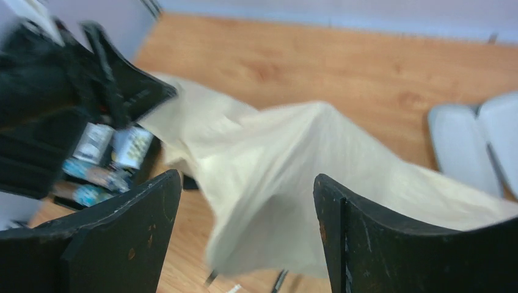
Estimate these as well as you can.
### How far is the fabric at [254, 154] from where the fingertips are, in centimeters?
7.9 centimeters

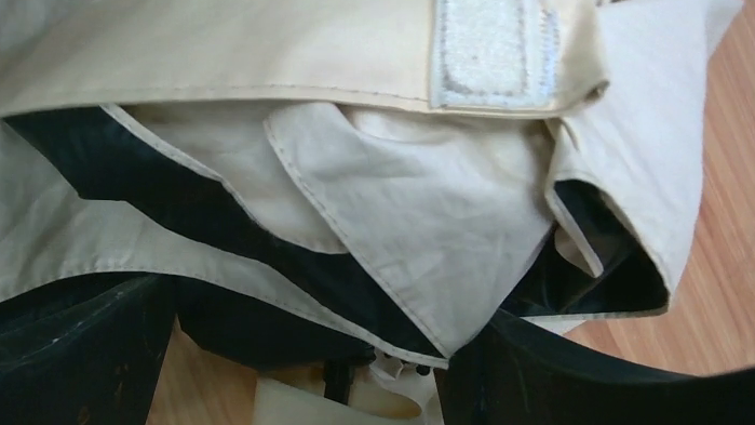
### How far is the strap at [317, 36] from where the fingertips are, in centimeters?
8.5 centimeters

